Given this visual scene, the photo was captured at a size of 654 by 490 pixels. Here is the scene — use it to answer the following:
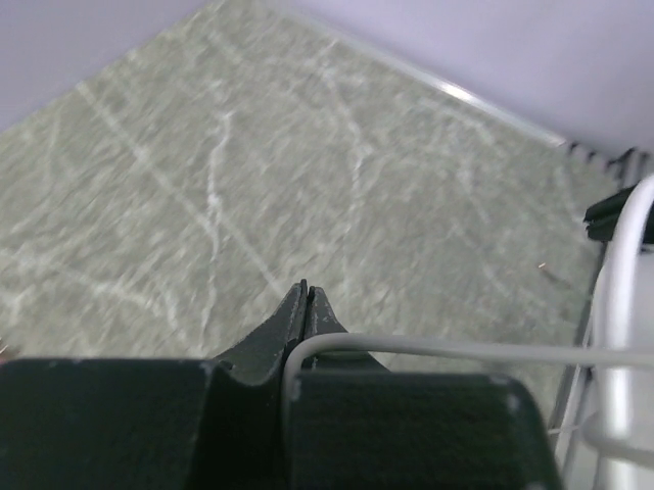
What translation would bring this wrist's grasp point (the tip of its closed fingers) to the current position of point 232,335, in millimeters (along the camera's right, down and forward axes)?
(-87, 70, 250)

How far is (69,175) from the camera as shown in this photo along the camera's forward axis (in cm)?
46.9

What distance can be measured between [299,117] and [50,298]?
0.371 metres

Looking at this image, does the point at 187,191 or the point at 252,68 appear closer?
the point at 187,191

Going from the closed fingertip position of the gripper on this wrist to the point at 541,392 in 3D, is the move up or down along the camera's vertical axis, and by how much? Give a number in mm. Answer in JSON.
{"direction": "down", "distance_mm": 132}

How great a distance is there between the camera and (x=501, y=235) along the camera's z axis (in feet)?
1.641

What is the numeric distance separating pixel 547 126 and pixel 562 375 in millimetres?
412

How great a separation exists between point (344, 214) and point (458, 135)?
22.9 centimetres

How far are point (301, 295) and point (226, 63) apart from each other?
1.854ft

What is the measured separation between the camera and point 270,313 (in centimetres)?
41.6

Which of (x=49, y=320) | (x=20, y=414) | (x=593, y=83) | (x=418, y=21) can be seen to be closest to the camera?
(x=20, y=414)

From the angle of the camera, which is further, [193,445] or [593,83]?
[593,83]

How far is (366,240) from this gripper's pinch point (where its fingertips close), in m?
0.329

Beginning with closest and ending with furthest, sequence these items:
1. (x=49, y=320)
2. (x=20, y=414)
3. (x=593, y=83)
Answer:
(x=20, y=414)
(x=49, y=320)
(x=593, y=83)

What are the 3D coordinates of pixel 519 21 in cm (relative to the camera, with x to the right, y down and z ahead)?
(27.7, -32.2, 56.4)

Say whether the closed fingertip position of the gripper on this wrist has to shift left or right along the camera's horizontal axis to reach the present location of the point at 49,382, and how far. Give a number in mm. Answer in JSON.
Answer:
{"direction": "left", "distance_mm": 17}

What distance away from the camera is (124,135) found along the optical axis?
507 mm

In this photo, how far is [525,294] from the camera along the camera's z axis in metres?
0.463

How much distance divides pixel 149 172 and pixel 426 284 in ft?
1.168

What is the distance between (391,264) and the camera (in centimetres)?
46.1

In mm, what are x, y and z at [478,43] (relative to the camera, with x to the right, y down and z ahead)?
(237, -317, 614)

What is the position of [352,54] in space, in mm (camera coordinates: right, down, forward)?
(43, -312, 642)

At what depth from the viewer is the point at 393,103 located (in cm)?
59.6

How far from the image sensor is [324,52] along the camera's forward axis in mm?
636

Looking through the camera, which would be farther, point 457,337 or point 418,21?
point 418,21

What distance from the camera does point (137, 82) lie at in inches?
21.86

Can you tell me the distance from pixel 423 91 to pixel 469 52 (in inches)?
4.08
